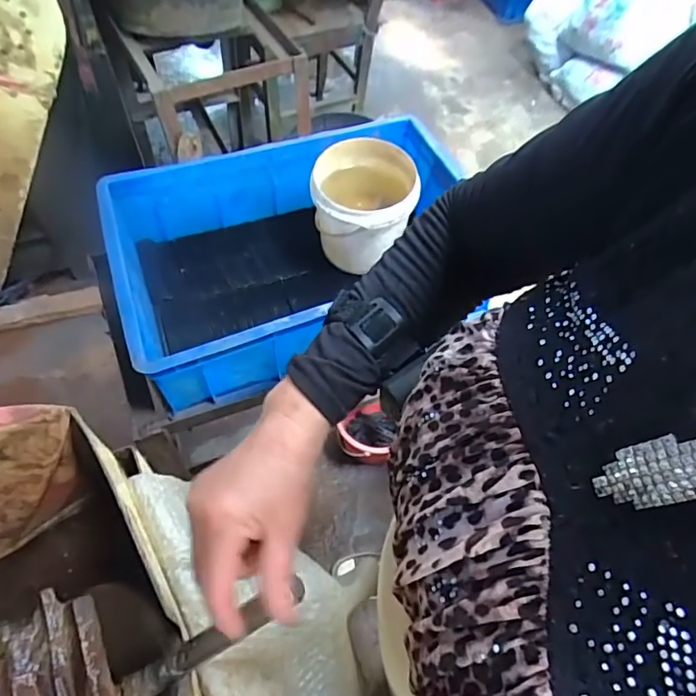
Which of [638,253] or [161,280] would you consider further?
[161,280]

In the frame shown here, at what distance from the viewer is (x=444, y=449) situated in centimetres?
25.1

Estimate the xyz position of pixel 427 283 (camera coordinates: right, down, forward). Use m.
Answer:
(0.057, -0.047, 0.368)

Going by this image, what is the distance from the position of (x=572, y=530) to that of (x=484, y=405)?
0.221 ft

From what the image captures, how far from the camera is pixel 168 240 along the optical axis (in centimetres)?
84.6

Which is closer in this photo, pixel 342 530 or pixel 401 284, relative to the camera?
pixel 401 284

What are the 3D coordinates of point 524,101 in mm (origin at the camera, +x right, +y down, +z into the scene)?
(840, -1175, 2443)

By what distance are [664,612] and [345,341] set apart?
0.24 metres

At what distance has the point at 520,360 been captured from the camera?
25.3 cm

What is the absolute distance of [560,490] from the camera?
211mm

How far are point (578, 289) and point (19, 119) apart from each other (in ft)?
3.77

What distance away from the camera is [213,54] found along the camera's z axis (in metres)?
2.22

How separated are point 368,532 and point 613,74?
7.595 feet

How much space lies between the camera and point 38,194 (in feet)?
4.26

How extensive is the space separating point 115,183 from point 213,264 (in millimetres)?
191

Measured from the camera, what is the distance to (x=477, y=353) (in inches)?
10.60

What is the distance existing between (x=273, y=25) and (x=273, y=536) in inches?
61.69

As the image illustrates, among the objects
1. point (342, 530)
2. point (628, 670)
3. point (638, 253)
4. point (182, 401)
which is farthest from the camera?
point (342, 530)

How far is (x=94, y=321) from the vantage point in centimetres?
140.2

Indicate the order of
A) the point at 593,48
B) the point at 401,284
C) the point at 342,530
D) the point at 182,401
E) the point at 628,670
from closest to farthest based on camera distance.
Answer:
1. the point at 628,670
2. the point at 401,284
3. the point at 182,401
4. the point at 342,530
5. the point at 593,48

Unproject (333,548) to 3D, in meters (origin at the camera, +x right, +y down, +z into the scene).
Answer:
(-0.035, 0.477, 1.218)

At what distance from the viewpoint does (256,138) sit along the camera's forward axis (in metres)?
2.30

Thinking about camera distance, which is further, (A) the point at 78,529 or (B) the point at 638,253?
(A) the point at 78,529
